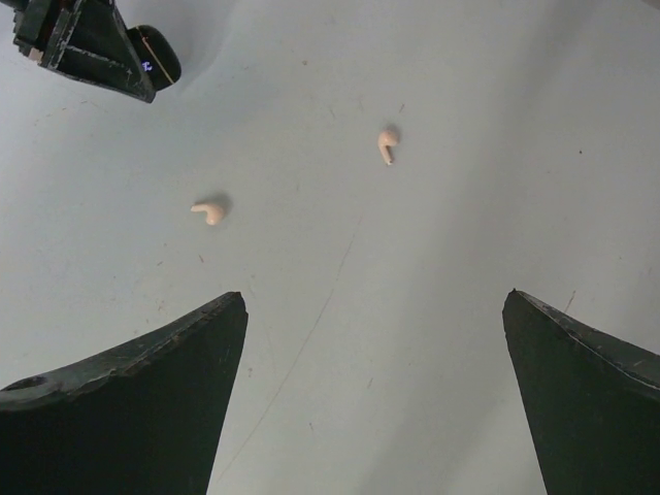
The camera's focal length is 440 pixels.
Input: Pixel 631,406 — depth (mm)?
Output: 71 millimeters
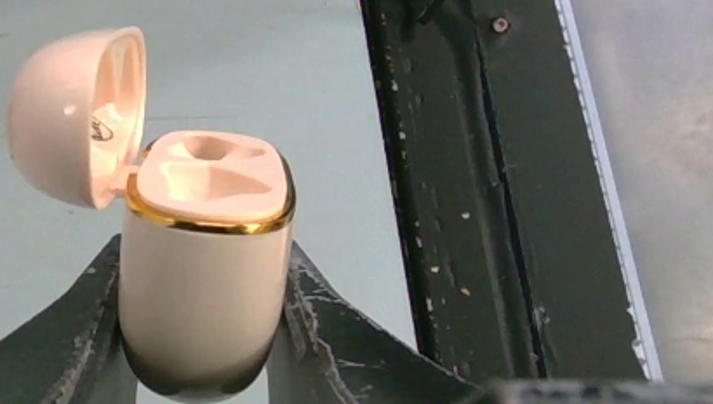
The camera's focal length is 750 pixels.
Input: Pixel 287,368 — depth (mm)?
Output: 106 millimeters
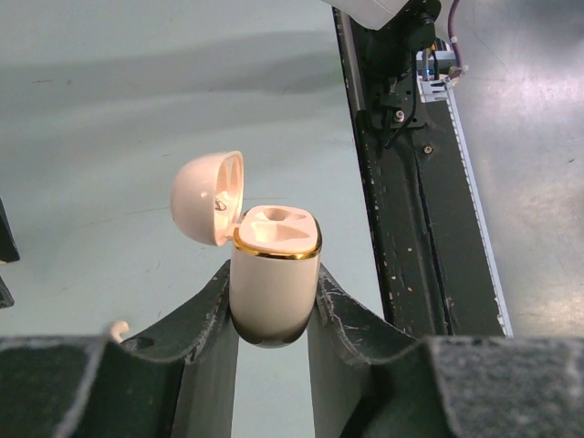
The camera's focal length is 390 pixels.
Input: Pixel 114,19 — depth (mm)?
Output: 523 millimeters
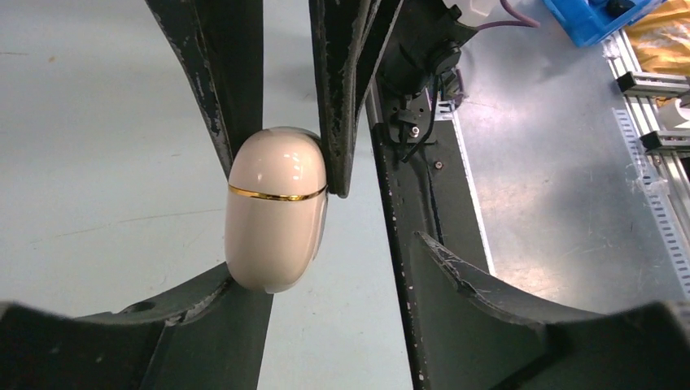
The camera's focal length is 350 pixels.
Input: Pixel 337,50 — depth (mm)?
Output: 80 millimeters
